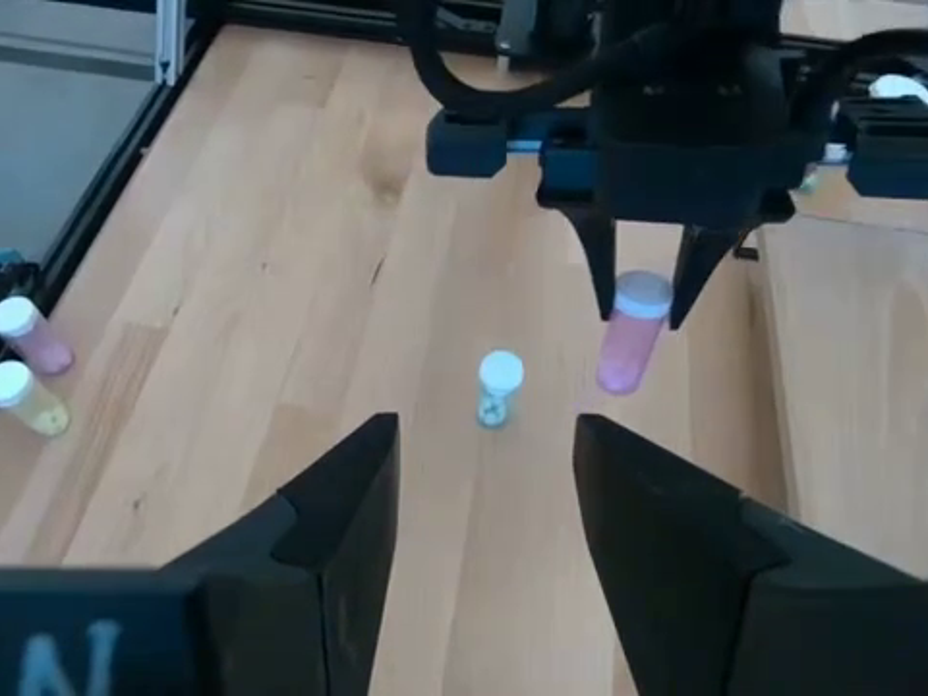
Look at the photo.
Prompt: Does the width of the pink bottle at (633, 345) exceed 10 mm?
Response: Yes

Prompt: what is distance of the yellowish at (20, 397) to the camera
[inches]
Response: 14.4 in

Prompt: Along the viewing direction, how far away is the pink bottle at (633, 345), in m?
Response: 0.288 m

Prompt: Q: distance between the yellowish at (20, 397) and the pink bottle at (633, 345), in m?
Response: 0.346 m

